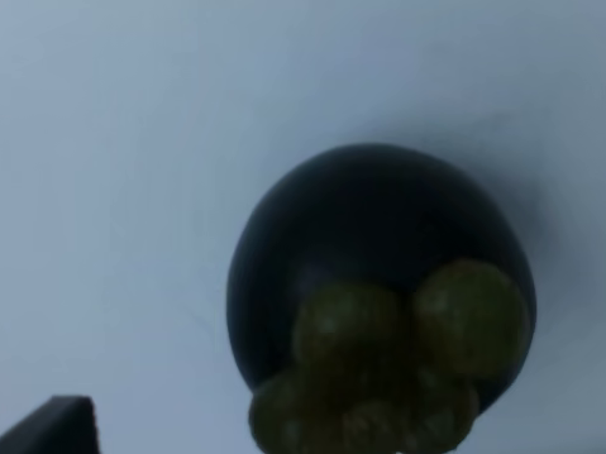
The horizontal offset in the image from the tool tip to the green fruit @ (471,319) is 1.8 centimetres to the right.
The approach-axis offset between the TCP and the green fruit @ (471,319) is 1.2 centimetres.
